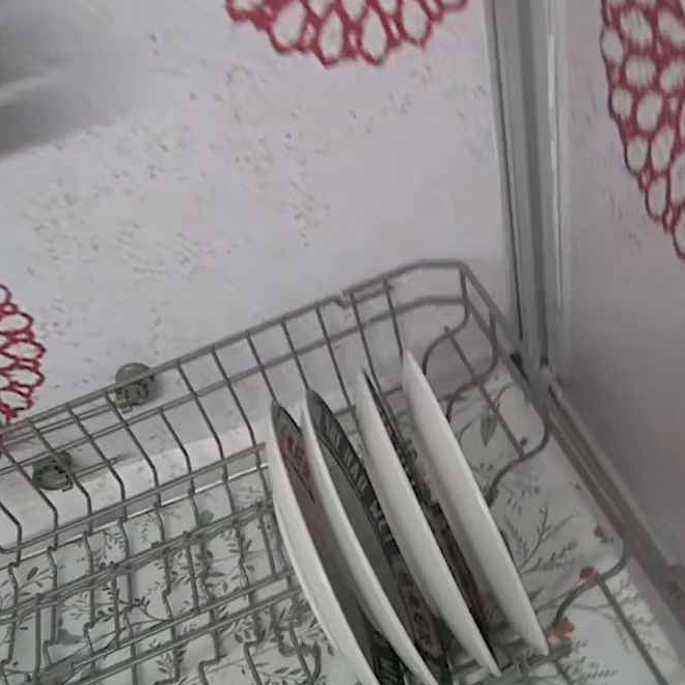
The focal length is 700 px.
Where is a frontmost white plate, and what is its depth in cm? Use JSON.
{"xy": [451, 476], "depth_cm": 32.6}
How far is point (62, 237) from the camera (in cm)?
47.4
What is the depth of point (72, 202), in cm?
46.3
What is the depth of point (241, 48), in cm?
43.5
